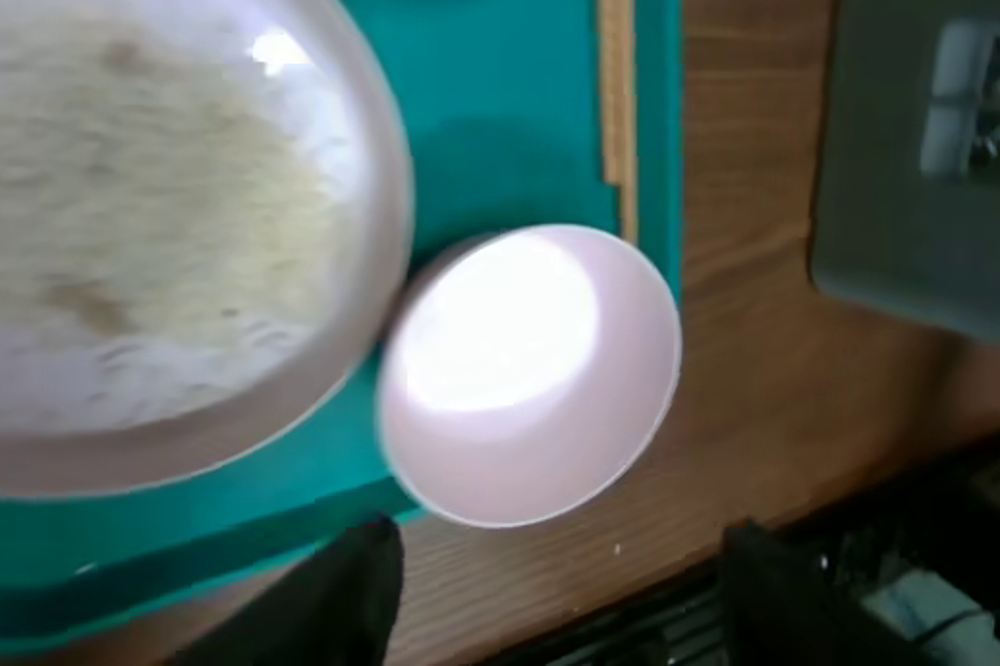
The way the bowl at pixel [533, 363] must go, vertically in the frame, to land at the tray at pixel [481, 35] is up.
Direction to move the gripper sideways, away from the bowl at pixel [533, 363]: right.
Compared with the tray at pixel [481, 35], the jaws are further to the right in the image.
